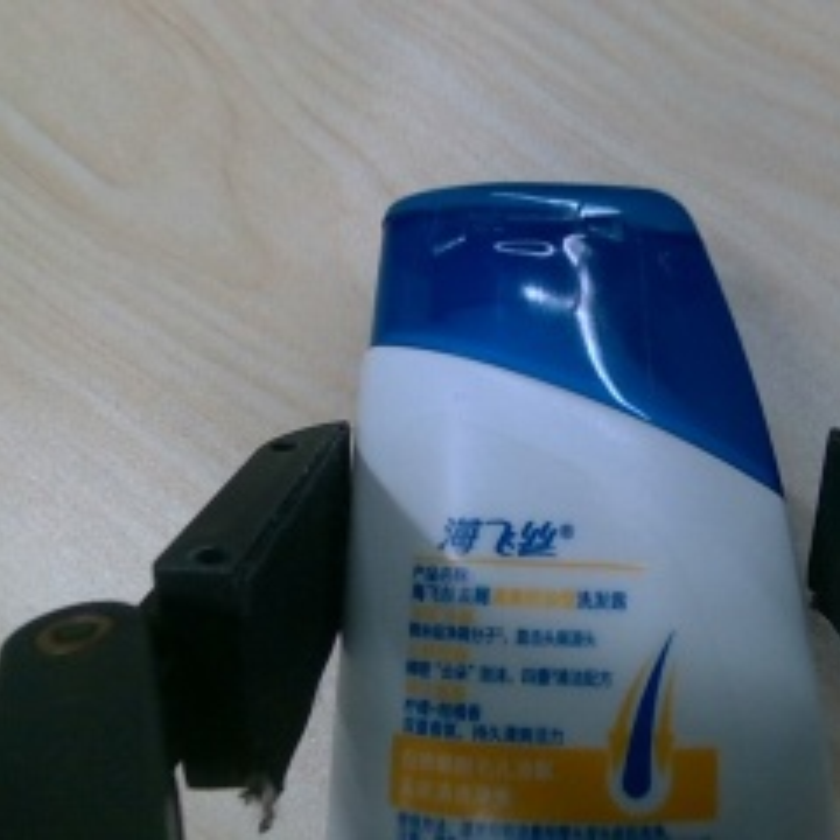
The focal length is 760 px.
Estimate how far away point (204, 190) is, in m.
0.13
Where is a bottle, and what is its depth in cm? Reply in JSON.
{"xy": [575, 691], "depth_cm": 7.9}
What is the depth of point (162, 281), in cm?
12.9
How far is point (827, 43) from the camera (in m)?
0.13
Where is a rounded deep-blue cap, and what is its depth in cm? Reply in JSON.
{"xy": [551, 278], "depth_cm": 8.8}
